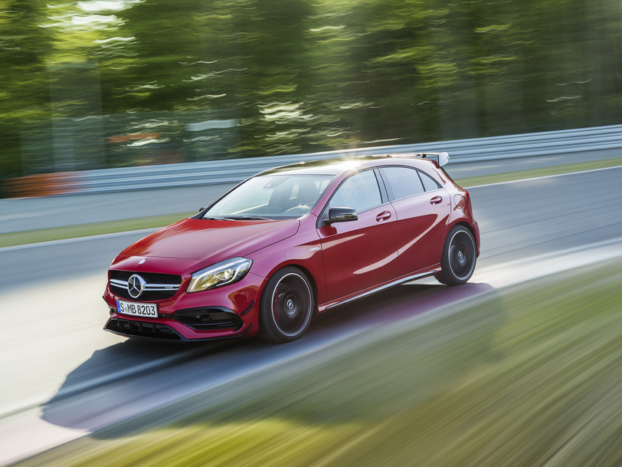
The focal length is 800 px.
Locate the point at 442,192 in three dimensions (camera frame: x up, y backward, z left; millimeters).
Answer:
(430, -8279, -1366)

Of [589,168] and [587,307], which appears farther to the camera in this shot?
[589,168]

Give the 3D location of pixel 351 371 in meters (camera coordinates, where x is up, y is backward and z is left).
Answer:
(-0.96, -5.54, -0.29)

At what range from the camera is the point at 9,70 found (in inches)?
1031

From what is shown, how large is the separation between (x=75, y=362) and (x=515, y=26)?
27395 millimetres

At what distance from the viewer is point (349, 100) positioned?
95.0ft

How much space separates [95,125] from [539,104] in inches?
691

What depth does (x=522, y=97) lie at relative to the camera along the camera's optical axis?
3025cm

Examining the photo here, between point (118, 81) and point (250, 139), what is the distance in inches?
221

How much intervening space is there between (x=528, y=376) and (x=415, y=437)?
122 centimetres

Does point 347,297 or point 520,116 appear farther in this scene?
point 520,116

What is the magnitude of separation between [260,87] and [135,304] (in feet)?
72.4

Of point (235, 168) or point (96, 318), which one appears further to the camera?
point (235, 168)

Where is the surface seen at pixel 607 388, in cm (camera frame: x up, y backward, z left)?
(-94, -481, -180)

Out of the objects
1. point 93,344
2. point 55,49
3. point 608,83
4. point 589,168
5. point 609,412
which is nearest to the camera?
point 609,412

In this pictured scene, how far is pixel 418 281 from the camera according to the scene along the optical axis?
874cm

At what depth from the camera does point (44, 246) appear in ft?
38.1

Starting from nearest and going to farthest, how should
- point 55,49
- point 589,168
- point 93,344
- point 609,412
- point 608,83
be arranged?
point 609,412, point 93,344, point 589,168, point 55,49, point 608,83

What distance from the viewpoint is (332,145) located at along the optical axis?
2757cm

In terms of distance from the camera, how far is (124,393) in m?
5.50

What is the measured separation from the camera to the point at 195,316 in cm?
605

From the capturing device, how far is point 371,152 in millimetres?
24092

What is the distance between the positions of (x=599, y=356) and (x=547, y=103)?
26.8 meters
